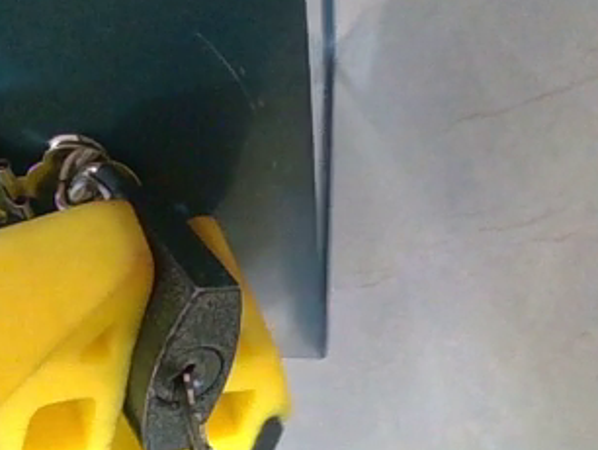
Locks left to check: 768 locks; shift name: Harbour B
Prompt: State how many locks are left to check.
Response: There are 768 locks left to check.

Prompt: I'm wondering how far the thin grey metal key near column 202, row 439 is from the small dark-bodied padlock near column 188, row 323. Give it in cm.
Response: 1.9

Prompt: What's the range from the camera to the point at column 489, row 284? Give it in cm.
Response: 21.5

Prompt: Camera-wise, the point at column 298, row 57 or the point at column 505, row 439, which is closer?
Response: point at column 298, row 57

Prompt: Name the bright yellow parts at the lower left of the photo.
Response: gripper fingers

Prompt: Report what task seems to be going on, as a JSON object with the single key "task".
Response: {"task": "handling a lock with a key in it"}

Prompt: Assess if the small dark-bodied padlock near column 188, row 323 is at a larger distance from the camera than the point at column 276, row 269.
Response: No

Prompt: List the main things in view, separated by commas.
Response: yellow gripper, black lock, keys, metal ring, dark panel, pale marbled surface

